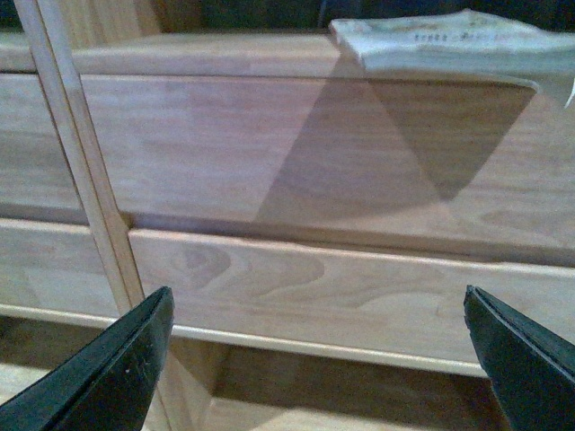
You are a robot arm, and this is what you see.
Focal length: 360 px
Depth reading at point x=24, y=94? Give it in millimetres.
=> 323 mm
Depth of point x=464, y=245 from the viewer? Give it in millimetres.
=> 329 mm
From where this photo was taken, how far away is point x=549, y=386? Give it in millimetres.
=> 73 mm
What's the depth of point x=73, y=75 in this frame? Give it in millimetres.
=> 306 mm
